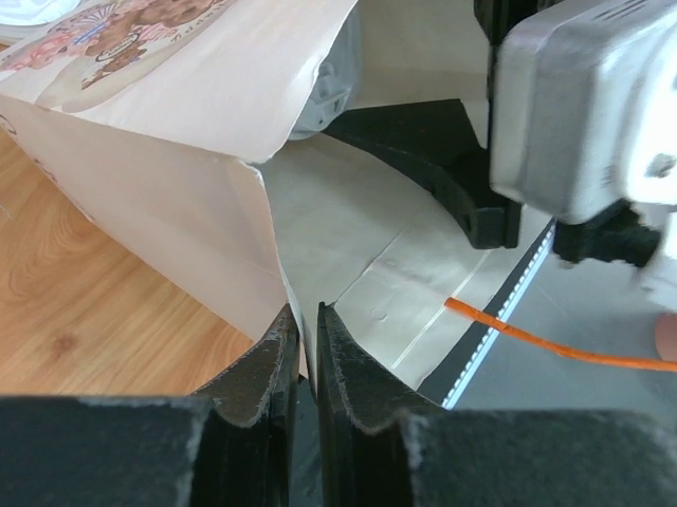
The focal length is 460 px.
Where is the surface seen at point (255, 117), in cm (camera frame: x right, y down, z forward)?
(-2.2, -3.6, 12.1)

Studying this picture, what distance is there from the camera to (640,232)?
109 millimetres

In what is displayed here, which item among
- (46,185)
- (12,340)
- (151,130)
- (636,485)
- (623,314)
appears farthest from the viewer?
(623,314)

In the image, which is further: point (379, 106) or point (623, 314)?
point (623, 314)

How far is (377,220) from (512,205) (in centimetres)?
7.3

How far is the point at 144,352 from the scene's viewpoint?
1.056ft

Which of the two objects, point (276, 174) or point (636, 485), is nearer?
point (636, 485)

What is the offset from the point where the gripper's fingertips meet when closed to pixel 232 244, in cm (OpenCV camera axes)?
(-2.6, -2.2, 0.5)

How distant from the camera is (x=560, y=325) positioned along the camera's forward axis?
0.487 meters

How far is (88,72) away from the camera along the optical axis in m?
0.181

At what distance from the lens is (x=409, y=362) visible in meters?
0.194

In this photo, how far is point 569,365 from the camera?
481 millimetres

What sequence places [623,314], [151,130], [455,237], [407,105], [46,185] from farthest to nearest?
1. [623,314]
2. [46,185]
3. [407,105]
4. [455,237]
5. [151,130]

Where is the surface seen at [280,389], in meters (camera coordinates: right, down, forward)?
(-0.010, 0.024, 0.080)

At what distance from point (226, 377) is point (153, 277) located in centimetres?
27.3

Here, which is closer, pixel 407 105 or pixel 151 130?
pixel 151 130

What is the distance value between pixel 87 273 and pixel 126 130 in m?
0.211

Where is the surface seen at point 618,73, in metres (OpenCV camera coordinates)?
(0.051, -0.033, 0.086)

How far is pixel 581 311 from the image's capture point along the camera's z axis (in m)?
0.504

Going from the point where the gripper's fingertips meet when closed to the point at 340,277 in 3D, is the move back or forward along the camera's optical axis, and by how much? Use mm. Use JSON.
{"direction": "forward", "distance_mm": 68}

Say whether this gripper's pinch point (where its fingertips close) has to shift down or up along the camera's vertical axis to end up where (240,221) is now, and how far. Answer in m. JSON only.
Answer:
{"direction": "up", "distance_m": 0.029}

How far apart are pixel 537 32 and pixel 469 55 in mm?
156

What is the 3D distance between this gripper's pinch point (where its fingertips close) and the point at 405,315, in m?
0.066

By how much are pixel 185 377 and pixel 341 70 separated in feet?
0.781

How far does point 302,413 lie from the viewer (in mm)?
361

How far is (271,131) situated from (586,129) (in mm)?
70

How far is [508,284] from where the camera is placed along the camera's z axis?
463 mm
